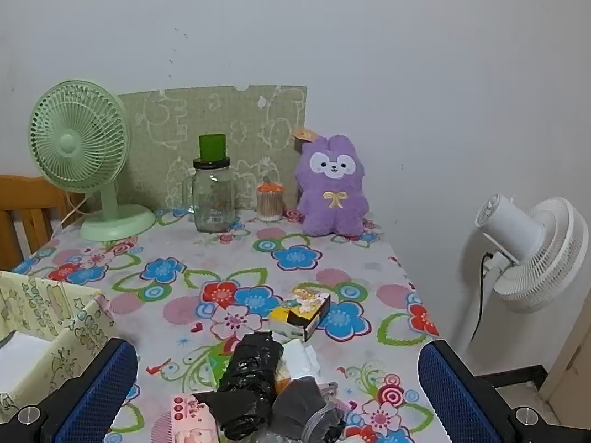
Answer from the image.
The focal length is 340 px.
> Taking the purple plush as the reference, is the grey cloth at x=307, y=411 closer or farther from the camera's point of view?
Closer
> vertically in the picture, does the black bag roll go down or up to reach the purple plush?
Up
> Direction in the image for moving the grey cloth at x=307, y=411 to the purple plush? Answer up or down.
Up
> Horizontal direction for moving the purple plush to the pink card? (left/right)
Left
> Judging by the photo, is the pink card more to the left or more to the right than the grey cloth at x=307, y=411?
Left
> Does the purple plush measure over 190 mm across? Answer yes or no.
No
